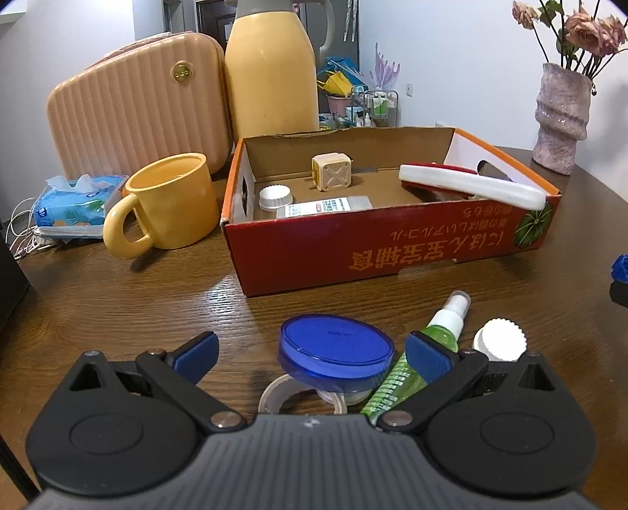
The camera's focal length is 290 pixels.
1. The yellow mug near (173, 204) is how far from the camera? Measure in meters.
Maybe 0.26 m.
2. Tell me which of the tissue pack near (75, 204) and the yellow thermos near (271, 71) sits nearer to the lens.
The tissue pack is nearer.
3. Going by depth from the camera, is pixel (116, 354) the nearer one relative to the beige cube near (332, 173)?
Yes
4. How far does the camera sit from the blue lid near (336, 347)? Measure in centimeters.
That's 15 cm.
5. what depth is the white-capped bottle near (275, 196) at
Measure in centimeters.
Close to 33 cm.
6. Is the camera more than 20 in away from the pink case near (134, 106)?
No
